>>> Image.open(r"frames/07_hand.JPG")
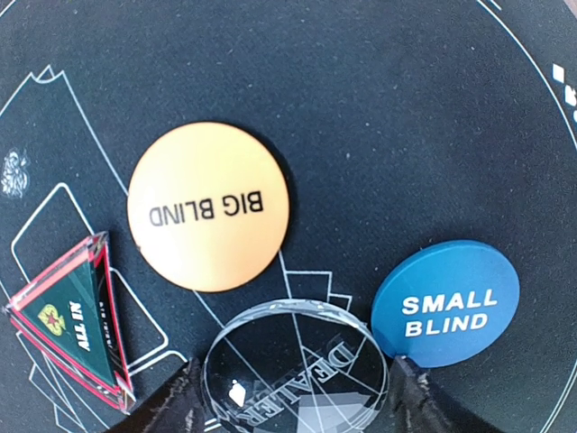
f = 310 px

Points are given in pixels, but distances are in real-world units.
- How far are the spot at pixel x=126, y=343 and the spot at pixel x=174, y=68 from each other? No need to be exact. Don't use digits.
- Ten centimetres
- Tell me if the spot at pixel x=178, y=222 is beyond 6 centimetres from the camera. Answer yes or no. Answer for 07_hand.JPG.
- Yes
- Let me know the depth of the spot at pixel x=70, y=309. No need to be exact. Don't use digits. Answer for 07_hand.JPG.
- Eight centimetres
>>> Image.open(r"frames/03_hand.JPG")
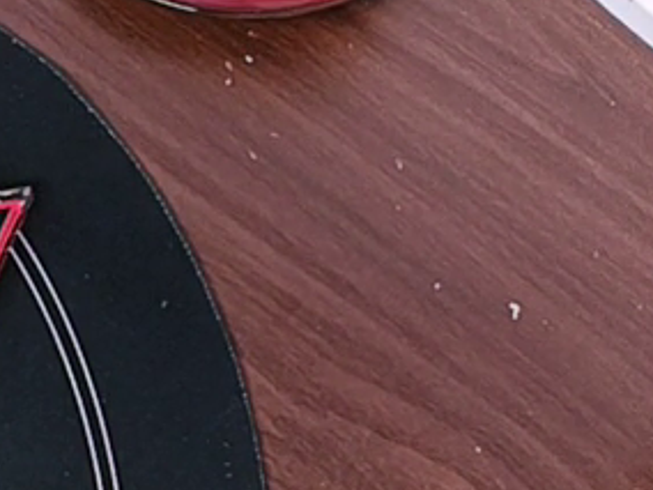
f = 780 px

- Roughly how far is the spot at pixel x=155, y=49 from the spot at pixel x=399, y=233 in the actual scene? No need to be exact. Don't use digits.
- Eleven centimetres
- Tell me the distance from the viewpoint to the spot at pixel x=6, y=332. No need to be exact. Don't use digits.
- Twenty-four centimetres
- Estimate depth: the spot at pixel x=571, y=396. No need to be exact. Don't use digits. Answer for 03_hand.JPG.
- Twenty-eight centimetres
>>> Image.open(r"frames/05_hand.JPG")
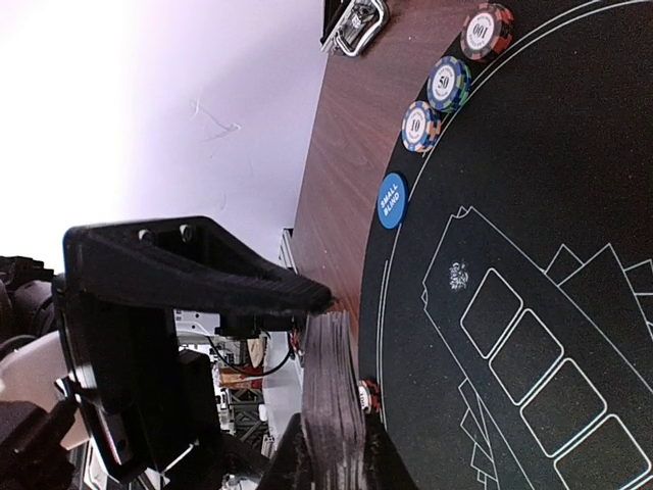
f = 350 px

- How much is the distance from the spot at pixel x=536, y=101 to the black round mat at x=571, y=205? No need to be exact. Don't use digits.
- Six centimetres
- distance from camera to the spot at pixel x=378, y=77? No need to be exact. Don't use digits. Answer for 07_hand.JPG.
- Eight centimetres
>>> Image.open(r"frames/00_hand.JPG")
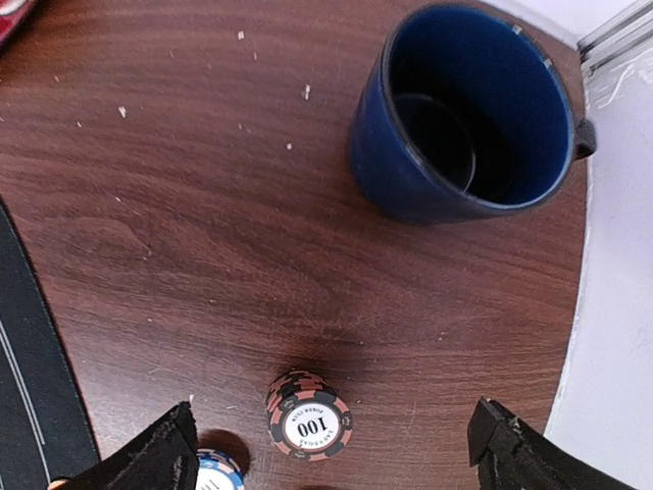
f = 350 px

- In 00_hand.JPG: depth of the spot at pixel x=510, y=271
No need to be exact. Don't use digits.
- Twenty centimetres
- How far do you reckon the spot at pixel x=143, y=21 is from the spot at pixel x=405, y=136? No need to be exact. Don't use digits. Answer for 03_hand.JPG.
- Eleven centimetres
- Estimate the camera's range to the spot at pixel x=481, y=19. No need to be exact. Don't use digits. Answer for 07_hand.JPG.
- Eight centimetres
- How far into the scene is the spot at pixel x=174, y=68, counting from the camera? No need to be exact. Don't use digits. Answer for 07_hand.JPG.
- Eight centimetres
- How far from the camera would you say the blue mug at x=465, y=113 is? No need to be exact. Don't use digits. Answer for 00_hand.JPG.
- Eighteen centimetres
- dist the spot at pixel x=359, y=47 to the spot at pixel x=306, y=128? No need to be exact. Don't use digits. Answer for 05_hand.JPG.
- Twenty-eight centimetres
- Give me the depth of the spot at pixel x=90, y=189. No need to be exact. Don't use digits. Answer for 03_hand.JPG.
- Twenty-six centimetres
